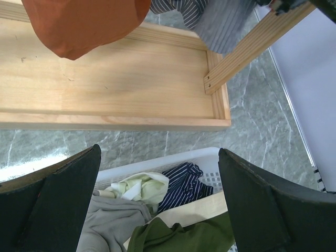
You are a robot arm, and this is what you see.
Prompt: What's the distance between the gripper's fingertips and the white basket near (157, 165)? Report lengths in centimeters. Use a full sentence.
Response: Measured from the fingertips, the white basket near (157, 165) is 19.4 centimeters away.

